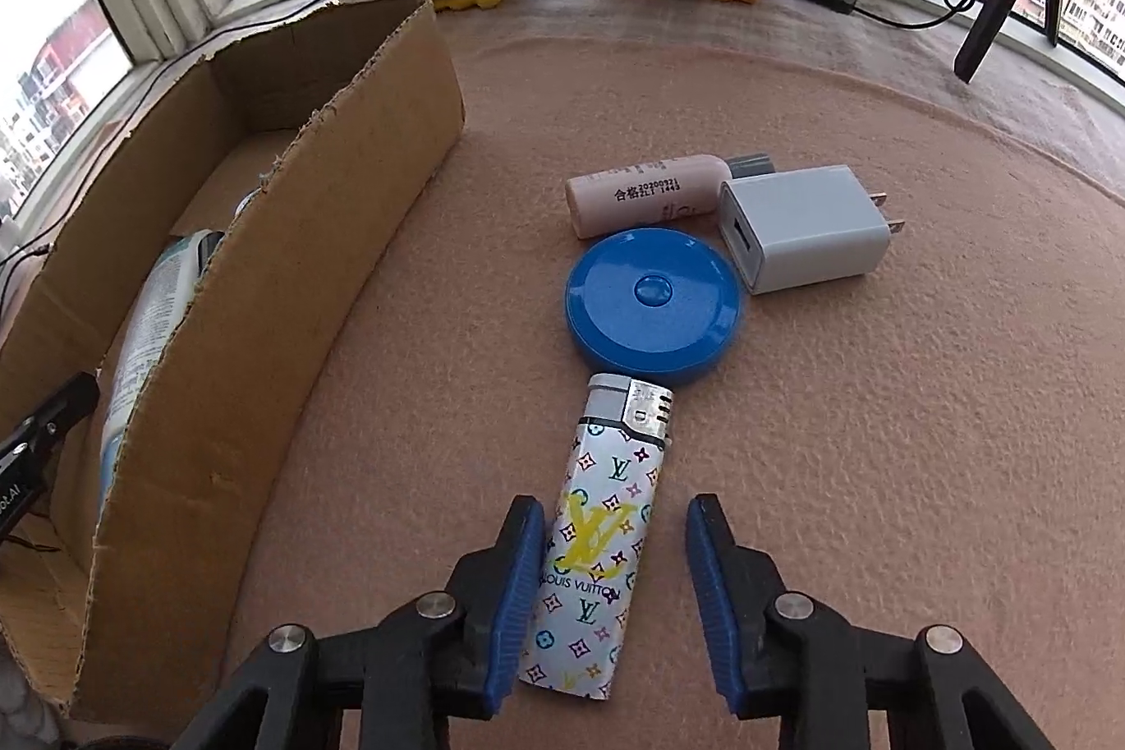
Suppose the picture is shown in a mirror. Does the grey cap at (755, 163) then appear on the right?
No
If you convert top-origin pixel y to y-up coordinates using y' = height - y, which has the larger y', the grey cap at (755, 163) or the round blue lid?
The grey cap
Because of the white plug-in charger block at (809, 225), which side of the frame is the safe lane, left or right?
Left
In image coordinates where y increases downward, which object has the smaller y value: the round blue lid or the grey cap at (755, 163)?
The grey cap
